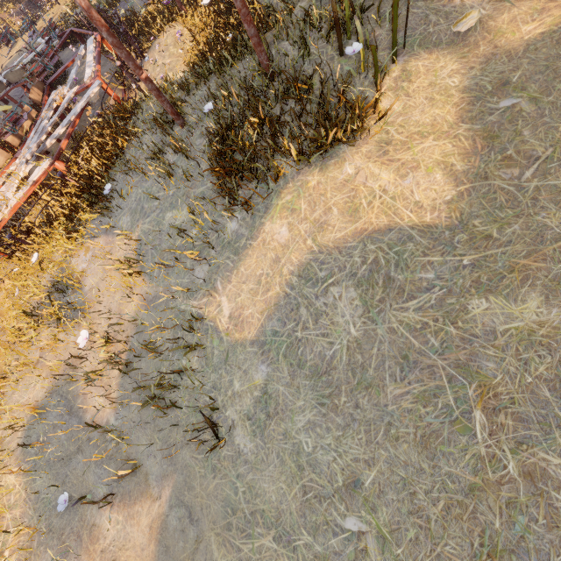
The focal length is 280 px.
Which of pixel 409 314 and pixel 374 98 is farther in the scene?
pixel 374 98

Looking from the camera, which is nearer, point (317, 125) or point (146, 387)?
point (146, 387)

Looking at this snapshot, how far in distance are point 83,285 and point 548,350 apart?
750 cm

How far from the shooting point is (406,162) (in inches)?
144

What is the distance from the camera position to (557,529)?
82.7 inches

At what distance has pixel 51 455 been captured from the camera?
4.89 metres

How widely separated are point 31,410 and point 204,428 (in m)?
4.39

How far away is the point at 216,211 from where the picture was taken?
4.73 m

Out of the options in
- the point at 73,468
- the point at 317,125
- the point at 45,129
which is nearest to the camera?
the point at 317,125

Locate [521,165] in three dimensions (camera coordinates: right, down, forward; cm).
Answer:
(268, -128, 312)

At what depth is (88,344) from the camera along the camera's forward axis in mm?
5543

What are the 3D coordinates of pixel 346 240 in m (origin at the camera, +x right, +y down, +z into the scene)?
(0.86, -0.52, 3.65)

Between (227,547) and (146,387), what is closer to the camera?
(227,547)

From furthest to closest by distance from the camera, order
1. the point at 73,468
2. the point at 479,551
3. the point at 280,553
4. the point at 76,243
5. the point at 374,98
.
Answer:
the point at 76,243 > the point at 73,468 > the point at 374,98 > the point at 280,553 > the point at 479,551

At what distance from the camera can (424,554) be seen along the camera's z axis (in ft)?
7.74

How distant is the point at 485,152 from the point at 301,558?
4.82 meters

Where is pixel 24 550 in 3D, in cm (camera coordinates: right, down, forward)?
(-398, 420, 435)

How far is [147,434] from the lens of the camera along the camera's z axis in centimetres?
426

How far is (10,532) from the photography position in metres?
4.53

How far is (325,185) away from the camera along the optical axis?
4.02m

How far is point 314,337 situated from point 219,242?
2205mm

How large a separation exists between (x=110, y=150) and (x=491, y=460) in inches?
333

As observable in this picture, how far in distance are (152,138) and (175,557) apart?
7.45 m
